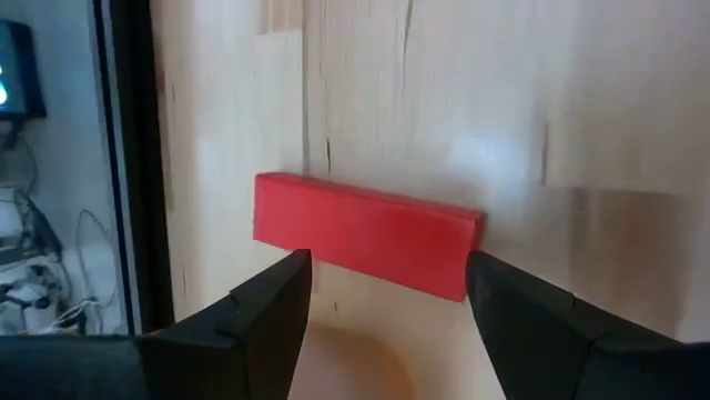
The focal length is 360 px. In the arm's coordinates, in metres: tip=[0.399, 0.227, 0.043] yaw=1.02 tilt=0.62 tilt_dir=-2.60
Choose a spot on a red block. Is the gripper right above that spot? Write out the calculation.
Red block: pixel (366, 232)
Spot straight below the gripper: (411, 256)
Offset right in the picture ≈ -0.016 m
Offset up in the picture ≈ 0.007 m
Picture right, in the arm's axes = (cos(yaw), sin(yaw)) = (cos(1.02), sin(1.02)) = (0.523, 0.852)
Picture up, in the arm's axes = (-sin(yaw), cos(yaw)) = (-0.852, 0.523)
Move = offset right · picture right + offset up · picture up = -0.016 · (0.523, 0.852) + 0.007 · (-0.852, 0.523) = (-0.014, -0.010) m
Goal = tip + move = (0.399, 0.227) + (-0.014, -0.010) = (0.385, 0.217) m
Distance to move = √((-0.014)² + (-0.010)²) = 0.017 m
Lined up (within 0.02 m)? 0.017 < 0.02, so yes
